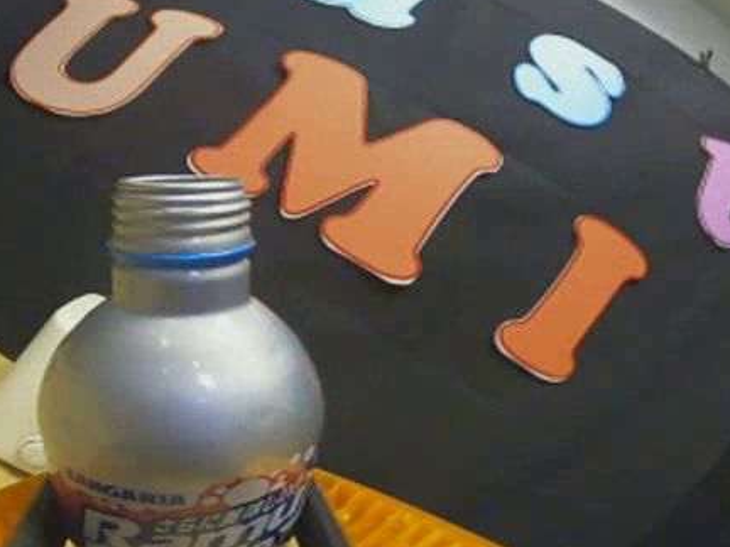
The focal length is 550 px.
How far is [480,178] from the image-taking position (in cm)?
71.7

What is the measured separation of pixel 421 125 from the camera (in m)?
0.706

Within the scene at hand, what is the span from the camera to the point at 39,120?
1.999 feet

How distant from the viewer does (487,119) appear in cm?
72.3

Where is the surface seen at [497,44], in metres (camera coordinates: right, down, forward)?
(0.222, -0.373, 0.741)

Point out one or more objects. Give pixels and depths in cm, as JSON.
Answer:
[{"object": "bottle", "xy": [181, 419], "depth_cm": 9.4}]

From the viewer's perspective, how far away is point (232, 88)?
666 millimetres

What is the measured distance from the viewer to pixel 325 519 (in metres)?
0.118

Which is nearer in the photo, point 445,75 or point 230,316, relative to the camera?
point 230,316

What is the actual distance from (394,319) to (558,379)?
26.0 centimetres

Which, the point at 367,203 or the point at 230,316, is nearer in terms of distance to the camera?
the point at 230,316

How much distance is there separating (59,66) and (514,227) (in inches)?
26.09

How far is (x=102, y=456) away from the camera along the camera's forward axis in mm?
92

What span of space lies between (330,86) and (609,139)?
42.6cm

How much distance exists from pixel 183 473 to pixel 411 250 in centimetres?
61.7

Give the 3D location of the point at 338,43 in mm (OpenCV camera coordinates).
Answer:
(-13, -353, 694)

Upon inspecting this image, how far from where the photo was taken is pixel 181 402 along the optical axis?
95 millimetres
